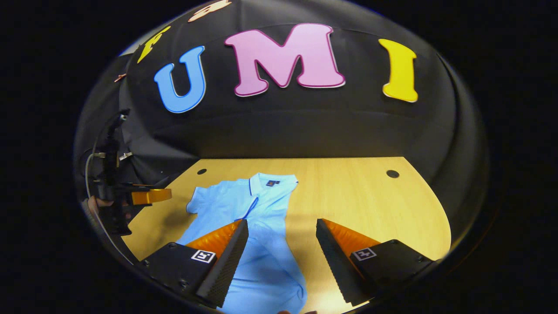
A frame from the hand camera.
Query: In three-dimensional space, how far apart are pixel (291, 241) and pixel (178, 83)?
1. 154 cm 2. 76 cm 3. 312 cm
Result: 2. 76 cm
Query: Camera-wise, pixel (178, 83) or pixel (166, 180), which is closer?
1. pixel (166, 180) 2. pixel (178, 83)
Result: 2. pixel (178, 83)
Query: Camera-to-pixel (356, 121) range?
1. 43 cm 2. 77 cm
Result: 1. 43 cm
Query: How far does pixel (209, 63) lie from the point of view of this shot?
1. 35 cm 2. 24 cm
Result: 1. 35 cm
